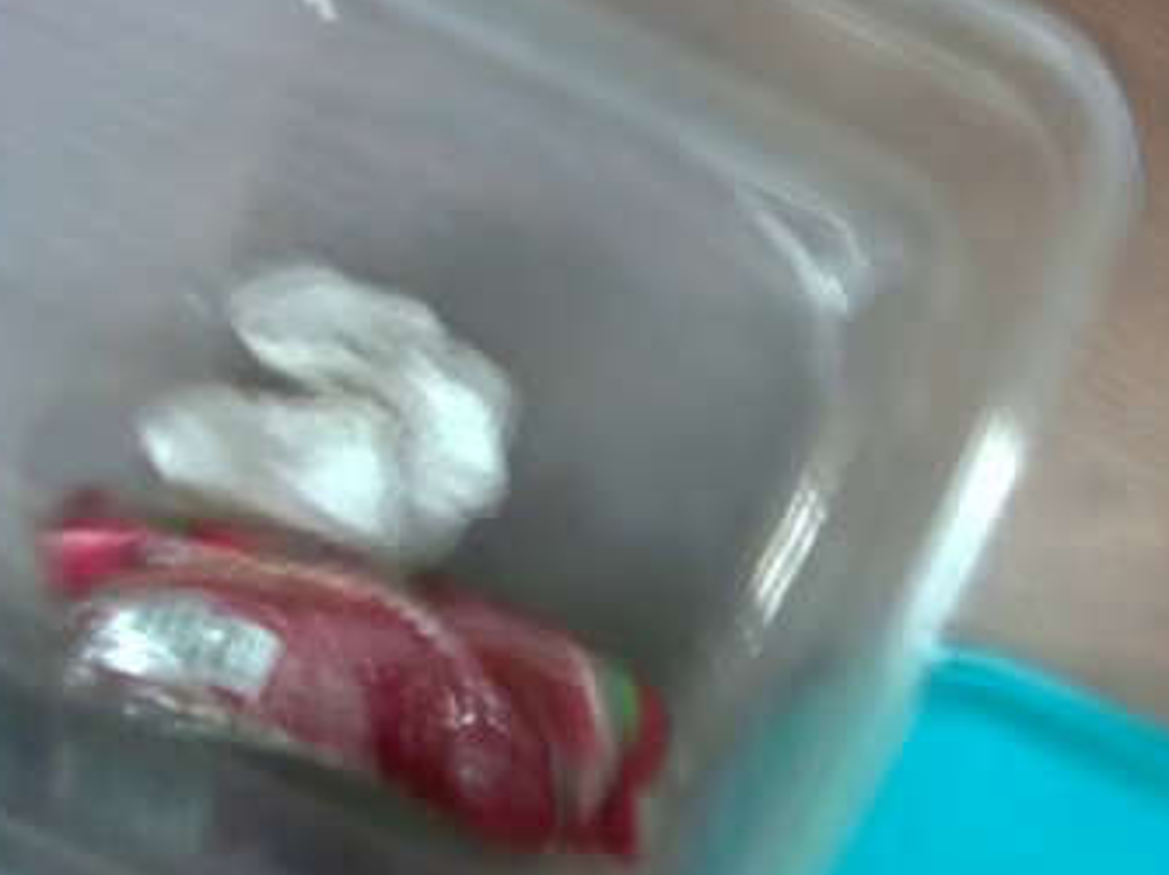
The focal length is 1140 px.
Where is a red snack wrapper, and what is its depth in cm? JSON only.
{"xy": [253, 645], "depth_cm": 21.8}
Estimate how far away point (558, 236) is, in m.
0.261
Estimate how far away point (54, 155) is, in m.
0.259
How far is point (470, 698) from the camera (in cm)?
23.2
